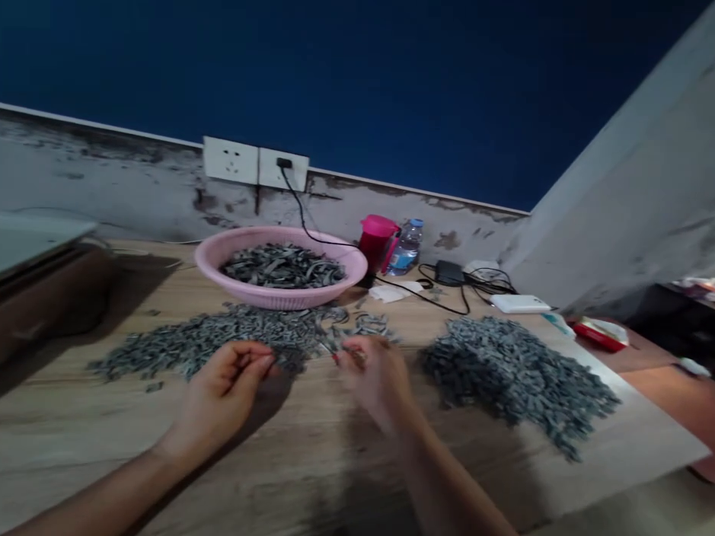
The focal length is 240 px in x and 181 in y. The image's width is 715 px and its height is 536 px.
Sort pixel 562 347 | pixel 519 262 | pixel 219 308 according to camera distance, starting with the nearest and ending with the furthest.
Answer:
1. pixel 219 308
2. pixel 562 347
3. pixel 519 262

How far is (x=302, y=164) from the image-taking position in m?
0.476

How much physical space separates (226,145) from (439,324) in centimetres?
58.9

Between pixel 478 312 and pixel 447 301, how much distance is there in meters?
0.076

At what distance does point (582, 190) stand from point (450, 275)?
413mm

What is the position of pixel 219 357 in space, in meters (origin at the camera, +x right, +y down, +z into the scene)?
(-0.129, 0.112, 0.238)

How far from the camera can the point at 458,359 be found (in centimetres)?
37.4

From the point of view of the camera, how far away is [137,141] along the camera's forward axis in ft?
1.364

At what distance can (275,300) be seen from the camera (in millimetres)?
418

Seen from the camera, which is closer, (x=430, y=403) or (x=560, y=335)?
(x=430, y=403)

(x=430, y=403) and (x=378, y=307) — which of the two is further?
(x=378, y=307)

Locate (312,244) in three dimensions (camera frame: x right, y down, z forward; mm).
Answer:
(-105, -73, 577)

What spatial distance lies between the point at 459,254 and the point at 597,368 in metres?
0.460

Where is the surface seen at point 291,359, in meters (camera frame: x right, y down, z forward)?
(-0.091, 0.170, 0.346)

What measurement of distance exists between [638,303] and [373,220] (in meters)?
2.087

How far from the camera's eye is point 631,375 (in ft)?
2.491

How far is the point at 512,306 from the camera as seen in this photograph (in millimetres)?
561

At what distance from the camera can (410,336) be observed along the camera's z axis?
1.411 ft

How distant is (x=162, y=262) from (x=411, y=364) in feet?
1.694

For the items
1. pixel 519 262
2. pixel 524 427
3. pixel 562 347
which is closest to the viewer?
pixel 524 427

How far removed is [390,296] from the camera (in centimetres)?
52.4

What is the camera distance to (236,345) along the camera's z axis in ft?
0.813

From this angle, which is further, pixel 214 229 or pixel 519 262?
pixel 519 262
